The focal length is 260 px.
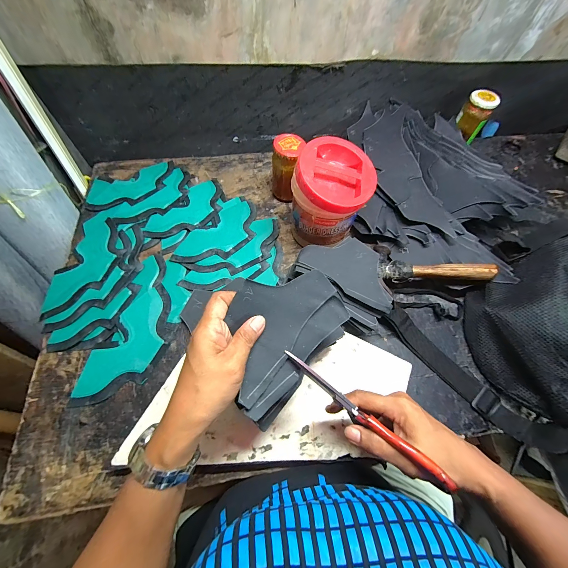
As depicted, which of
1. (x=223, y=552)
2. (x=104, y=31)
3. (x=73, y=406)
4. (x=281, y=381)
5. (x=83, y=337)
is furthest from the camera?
(x=104, y=31)

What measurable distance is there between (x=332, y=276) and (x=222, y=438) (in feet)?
0.868

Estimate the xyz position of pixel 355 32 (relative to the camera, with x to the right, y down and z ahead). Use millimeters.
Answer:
(134, -473, 481)

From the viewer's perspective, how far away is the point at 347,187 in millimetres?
399

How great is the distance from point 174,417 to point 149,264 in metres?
0.318

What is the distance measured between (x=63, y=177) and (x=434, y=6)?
2.545 ft

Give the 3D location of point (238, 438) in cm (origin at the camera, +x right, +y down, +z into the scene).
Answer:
(-5.6, 19.2, 31.8)

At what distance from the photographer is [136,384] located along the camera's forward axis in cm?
36.1

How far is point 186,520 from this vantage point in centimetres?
36.6

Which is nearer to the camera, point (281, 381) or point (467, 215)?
point (281, 381)

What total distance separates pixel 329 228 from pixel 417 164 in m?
0.259

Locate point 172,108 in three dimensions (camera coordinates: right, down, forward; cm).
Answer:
(-24.2, -38.1, 55.6)

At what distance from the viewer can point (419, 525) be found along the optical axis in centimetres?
19.4

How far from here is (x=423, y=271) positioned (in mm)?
423

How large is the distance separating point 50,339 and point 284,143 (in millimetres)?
486

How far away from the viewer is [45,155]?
0.484 metres

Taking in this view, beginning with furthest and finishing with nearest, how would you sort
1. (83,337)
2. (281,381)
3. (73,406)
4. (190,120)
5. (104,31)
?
(190,120)
(104,31)
(83,337)
(73,406)
(281,381)

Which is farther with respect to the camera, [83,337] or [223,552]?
[83,337]

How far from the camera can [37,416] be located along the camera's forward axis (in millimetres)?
336

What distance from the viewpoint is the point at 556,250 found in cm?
37.9

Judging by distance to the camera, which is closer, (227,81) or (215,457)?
(215,457)

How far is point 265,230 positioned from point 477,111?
0.541 m

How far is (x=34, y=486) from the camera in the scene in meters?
0.303
